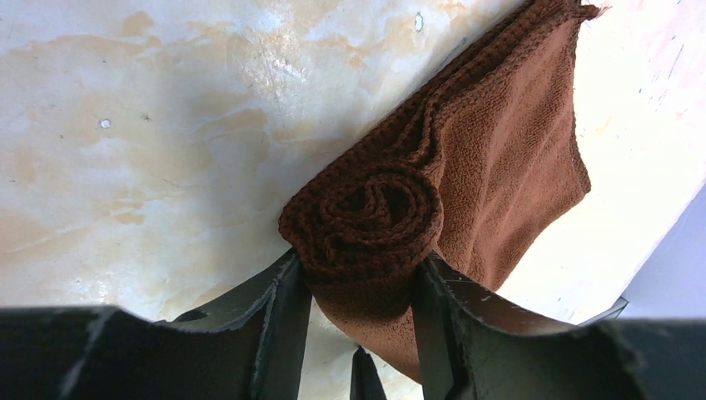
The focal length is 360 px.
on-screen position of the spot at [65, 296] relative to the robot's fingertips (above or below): Below.
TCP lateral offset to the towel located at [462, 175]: Right 4.4 cm.
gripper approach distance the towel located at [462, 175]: 2.6 cm.
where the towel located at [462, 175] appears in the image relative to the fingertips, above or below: Above.
